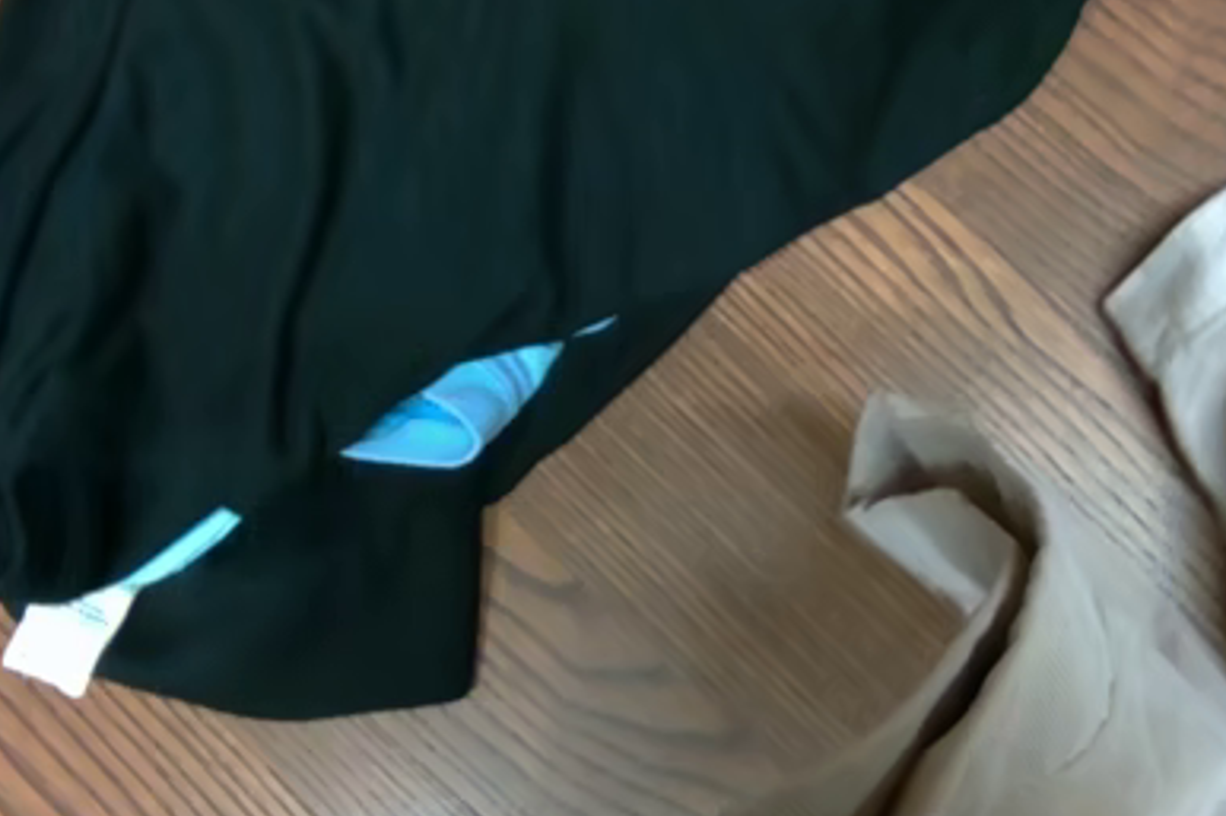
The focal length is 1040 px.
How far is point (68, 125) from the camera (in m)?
0.303
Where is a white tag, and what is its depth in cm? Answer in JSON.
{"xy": [61, 636], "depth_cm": 32.3}
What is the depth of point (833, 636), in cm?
32.2
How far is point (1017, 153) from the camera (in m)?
0.310
